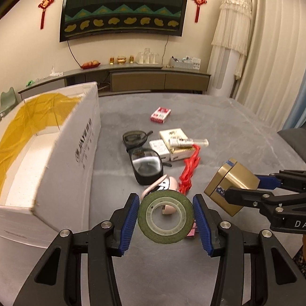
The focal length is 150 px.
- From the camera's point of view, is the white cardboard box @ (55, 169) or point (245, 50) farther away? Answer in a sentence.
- Between point (245, 50) and the white cardboard box @ (55, 169), the greater distance from the camera belongs to point (245, 50).
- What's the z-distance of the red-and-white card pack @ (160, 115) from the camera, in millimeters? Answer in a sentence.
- The range from the camera to the red-and-white card pack @ (160, 115) is 372 millimeters.
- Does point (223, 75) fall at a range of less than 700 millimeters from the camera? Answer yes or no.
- No
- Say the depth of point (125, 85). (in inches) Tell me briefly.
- Measured from the camera, point (125, 85) is 51.1 inches away.
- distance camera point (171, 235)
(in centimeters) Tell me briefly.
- Measured from the camera, point (171, 235) is 9.8 centimeters away.
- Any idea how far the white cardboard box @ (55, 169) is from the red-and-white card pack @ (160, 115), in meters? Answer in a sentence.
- From the white cardboard box @ (55, 169) to the red-and-white card pack @ (160, 115) it is 0.307 meters.
